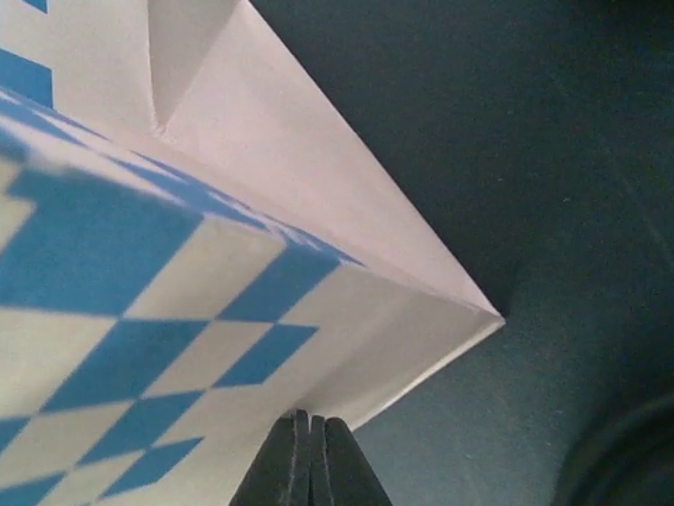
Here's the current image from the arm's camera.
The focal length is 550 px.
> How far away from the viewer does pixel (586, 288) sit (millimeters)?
Somewhere near 156 mm.
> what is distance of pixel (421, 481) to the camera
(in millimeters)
168 mm.
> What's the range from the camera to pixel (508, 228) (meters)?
Roughly 0.165 m from the viewpoint.
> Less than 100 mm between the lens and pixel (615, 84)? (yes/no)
No
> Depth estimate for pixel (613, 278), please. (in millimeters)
It's about 154 mm away.
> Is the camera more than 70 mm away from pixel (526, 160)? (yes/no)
Yes
